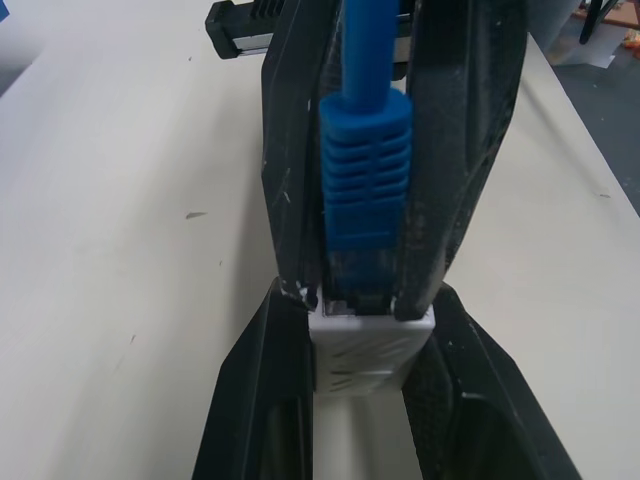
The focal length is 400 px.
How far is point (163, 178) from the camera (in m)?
0.155
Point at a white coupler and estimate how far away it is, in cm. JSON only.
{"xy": [369, 345], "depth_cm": 6.8}
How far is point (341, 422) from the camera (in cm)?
9.5
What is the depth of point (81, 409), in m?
0.101
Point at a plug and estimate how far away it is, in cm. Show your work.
Position in the image: (365, 170)
Endpoints: (320, 151), (411, 151)
Span in pixels = 411 - 320 = 91 px
Actual span ≈ 1.3 cm
Distance = focal length × actual span / span in pixels = 400 × 1.3 / 91 = 5.7 cm
